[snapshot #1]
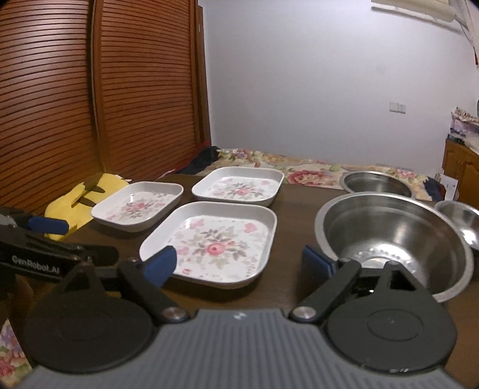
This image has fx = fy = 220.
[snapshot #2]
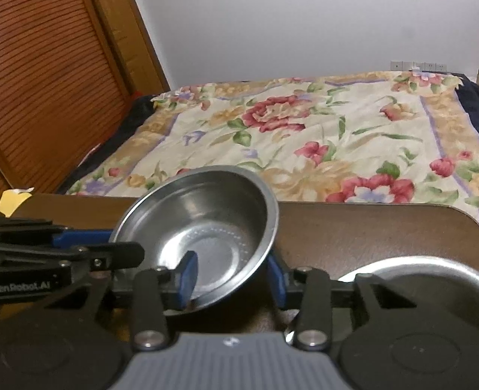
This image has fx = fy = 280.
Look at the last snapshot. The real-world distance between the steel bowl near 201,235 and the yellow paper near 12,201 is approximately 79.1 centimeters.
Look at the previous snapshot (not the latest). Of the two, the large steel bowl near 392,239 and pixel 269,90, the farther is pixel 269,90.
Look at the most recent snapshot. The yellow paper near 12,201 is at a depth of 63.6 centimeters.
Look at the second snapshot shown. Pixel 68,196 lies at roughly 37.9 centimeters from the camera.
